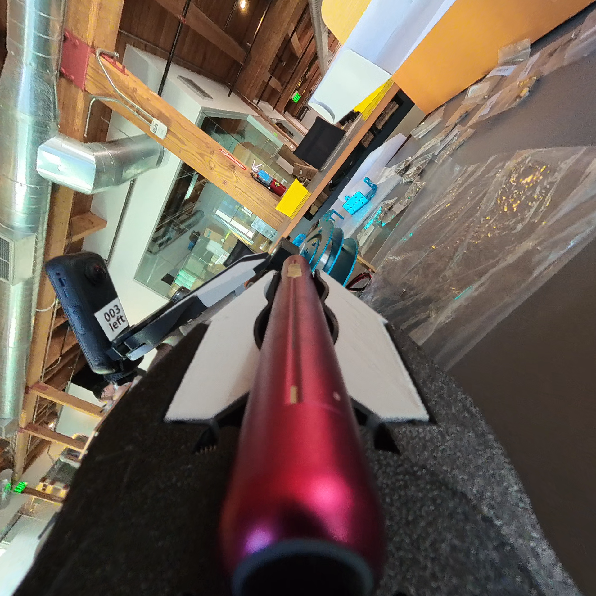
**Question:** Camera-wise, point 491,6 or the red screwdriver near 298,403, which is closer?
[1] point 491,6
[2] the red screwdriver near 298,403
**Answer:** [2] the red screwdriver near 298,403

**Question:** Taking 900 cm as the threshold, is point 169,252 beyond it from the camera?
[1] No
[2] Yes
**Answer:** [1] No

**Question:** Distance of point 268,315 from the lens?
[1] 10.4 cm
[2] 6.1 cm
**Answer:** [1] 10.4 cm

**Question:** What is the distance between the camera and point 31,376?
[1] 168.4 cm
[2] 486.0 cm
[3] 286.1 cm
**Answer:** [2] 486.0 cm

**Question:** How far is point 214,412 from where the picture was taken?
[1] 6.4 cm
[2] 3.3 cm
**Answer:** [1] 6.4 cm

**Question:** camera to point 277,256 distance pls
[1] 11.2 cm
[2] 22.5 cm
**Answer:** [2] 22.5 cm

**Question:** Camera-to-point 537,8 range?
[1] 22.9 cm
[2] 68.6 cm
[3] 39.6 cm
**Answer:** [1] 22.9 cm

